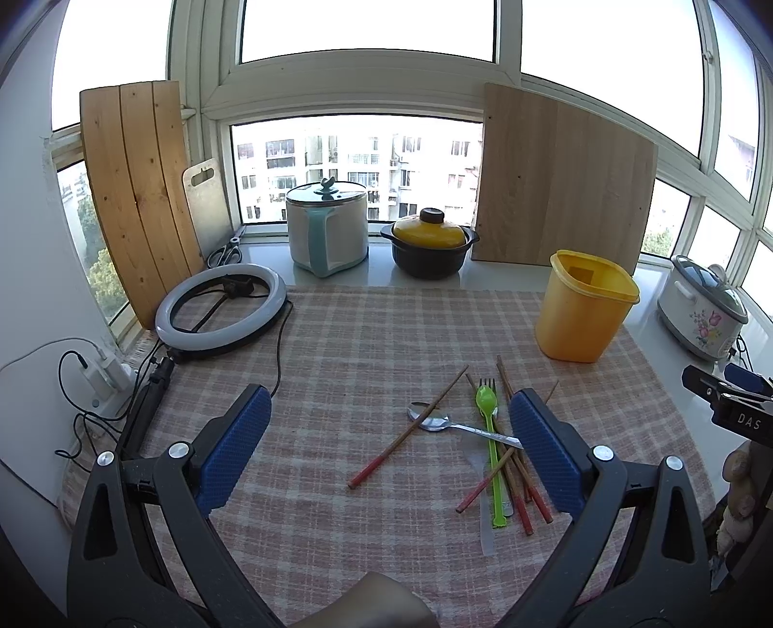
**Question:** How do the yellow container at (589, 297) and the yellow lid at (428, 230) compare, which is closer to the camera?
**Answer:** the yellow container

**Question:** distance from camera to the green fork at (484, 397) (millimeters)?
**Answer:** approx. 326 mm

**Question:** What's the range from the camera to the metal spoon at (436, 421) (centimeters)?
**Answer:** approx. 32.3 cm

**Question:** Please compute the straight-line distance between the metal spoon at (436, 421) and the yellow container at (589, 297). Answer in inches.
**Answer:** approx. 9.9 in

